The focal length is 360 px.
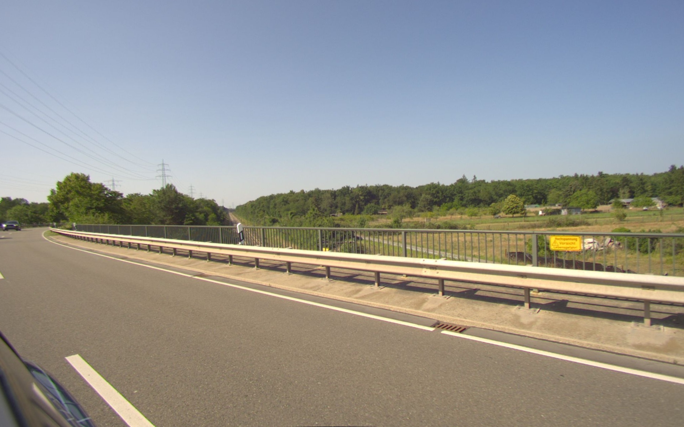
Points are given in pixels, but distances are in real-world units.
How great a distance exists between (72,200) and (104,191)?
36.8 ft

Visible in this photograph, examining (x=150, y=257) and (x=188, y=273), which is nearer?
(x=188, y=273)

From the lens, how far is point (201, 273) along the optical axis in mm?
10544

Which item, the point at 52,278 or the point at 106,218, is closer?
the point at 52,278

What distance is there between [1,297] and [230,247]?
5680mm

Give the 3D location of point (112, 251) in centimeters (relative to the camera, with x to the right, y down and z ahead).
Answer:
(-1225, 209, 1941)

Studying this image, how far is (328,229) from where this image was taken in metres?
76.1

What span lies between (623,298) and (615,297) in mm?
75

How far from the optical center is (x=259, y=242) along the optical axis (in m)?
10.9

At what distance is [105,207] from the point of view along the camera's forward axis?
177ft

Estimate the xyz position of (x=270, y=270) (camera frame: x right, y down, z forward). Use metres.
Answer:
(-1.87, 1.62, 10.10)

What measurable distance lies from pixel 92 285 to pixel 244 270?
3827 millimetres

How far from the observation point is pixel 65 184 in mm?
61537

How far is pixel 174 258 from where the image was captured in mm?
14597

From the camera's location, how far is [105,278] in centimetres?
1061

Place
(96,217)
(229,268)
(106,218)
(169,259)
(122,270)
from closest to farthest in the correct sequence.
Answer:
(229,268), (122,270), (169,259), (106,218), (96,217)

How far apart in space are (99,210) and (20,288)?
167 feet

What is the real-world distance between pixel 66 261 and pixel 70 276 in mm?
6076

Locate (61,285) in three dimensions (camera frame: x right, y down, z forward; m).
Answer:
(-7.28, 1.88, 9.41)

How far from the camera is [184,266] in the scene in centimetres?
1209

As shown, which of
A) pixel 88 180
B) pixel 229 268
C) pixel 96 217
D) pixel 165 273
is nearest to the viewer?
pixel 229 268

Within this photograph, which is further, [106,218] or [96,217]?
[96,217]

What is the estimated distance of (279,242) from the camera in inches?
404
